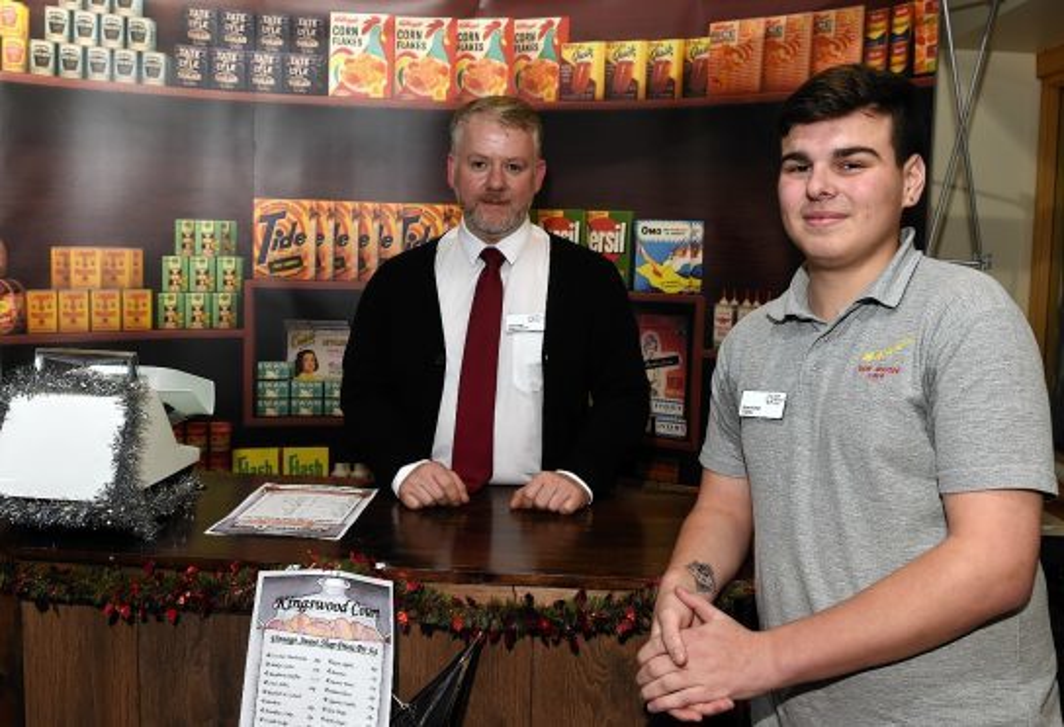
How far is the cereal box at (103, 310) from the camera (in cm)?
340.6
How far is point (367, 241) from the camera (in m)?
3.566
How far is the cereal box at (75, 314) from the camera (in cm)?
336.7
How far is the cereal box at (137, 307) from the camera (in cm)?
344.7
